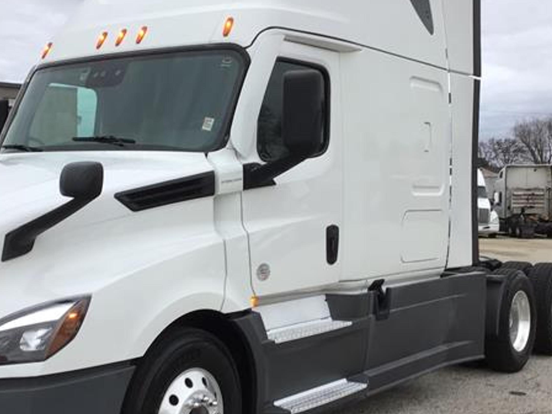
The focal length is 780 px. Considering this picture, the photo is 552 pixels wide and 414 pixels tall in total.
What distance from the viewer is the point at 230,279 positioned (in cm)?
427

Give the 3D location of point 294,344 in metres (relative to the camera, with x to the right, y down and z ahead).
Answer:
(0.10, 0.81, 4.66)

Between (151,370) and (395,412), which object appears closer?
(151,370)

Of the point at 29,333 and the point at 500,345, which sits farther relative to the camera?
the point at 500,345

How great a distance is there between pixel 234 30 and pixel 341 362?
2220 millimetres

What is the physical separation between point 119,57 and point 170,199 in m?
1.39

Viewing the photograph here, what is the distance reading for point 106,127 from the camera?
4.68m

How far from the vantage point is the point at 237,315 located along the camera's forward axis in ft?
14.1

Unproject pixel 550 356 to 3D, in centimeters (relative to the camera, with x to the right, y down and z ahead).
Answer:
(281, 154, 839)

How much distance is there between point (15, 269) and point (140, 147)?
1233 millimetres

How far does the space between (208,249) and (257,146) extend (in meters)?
0.75

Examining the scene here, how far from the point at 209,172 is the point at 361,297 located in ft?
5.64

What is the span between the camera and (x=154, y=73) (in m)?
4.70

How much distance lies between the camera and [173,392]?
3884 millimetres

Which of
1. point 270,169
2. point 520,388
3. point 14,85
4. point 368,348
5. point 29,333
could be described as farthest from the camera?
point 14,85

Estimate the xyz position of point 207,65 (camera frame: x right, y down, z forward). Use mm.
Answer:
(-401, -835, 4577)

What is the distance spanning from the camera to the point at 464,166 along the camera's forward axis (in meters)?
7.02

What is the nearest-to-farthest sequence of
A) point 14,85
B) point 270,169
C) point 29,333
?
point 29,333, point 270,169, point 14,85

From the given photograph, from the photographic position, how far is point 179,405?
12.7ft

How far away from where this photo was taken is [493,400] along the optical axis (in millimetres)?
6521

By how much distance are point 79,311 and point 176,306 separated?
1.89 ft

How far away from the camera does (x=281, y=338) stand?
4572mm

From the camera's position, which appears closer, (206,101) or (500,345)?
(206,101)
